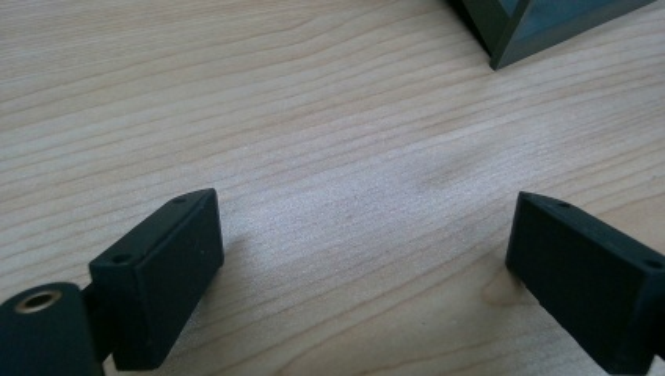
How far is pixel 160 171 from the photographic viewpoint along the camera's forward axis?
117 millimetres

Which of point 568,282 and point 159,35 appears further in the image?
point 159,35

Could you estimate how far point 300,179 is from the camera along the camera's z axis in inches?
4.59

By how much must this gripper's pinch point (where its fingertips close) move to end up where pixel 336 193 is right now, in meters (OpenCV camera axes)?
(-0.008, -0.006, 0.001)

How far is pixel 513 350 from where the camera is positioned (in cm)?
9.3

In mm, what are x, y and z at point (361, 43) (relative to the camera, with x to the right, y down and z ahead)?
(12, -63, 146)

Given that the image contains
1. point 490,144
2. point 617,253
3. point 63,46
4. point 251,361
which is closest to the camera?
point 617,253

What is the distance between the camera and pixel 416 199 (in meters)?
0.11

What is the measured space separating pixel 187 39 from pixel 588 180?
0.545ft

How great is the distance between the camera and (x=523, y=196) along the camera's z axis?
0.09 m

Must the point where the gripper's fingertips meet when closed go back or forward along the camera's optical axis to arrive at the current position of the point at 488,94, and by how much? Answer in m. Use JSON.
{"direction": "forward", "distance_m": 0.019}

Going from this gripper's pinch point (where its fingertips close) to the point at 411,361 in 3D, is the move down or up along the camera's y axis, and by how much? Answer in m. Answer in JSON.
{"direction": "down", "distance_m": 0.039}

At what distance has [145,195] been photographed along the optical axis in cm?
11.3

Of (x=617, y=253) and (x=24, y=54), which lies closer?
(x=617, y=253)

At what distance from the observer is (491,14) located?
0.13 meters

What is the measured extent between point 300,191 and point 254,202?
1.5cm

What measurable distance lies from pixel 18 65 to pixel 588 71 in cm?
23.4

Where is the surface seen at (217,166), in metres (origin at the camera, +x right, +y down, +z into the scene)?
(-0.040, -0.008, 0.119)

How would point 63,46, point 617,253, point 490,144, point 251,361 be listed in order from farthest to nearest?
point 63,46
point 490,144
point 251,361
point 617,253

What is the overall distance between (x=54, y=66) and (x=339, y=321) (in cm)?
15.2

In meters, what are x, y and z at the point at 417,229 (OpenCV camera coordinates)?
(0.027, 0.013, 0.108)

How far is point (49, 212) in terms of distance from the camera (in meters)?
0.11

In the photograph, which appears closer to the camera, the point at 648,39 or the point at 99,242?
the point at 99,242

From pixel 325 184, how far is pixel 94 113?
0.304ft

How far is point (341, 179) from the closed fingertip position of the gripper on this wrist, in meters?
0.01

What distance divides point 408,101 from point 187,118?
0.277 ft

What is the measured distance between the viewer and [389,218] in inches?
4.34
